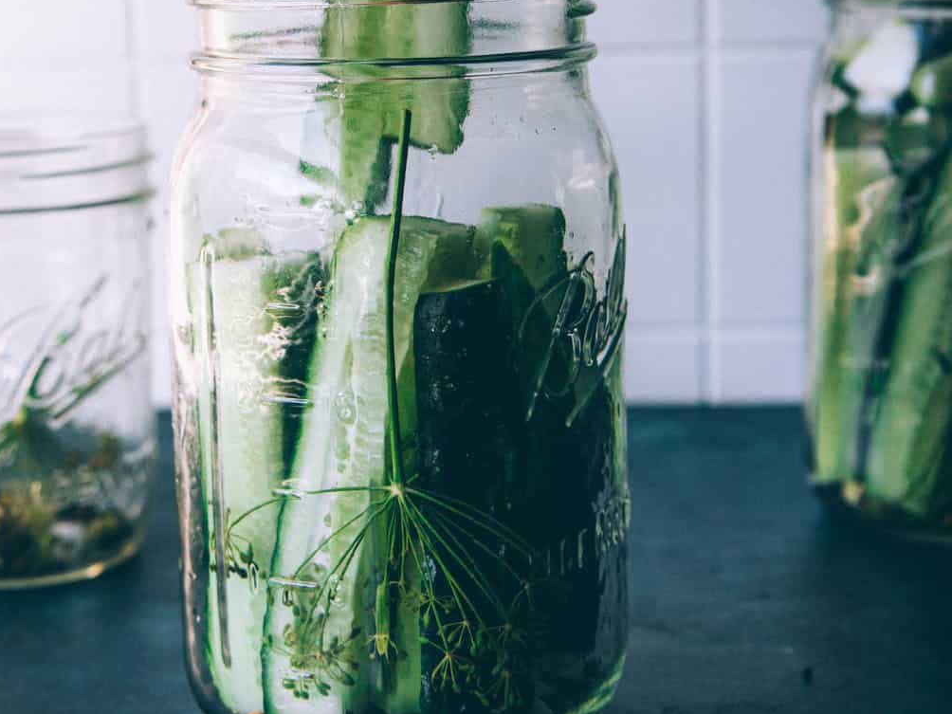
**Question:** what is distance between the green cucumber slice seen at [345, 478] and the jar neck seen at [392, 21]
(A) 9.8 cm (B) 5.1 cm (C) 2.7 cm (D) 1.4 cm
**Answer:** (A)

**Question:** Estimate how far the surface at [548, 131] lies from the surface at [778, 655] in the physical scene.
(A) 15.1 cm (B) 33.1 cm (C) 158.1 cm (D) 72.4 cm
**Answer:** (A)

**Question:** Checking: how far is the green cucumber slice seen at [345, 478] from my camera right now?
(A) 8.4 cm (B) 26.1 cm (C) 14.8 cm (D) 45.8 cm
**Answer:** (D)

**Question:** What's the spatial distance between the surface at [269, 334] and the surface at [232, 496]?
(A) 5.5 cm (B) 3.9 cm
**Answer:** (B)

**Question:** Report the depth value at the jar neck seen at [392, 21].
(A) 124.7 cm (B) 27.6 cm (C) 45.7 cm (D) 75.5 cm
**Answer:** (C)

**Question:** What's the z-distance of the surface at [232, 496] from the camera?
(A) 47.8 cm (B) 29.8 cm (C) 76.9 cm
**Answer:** (A)

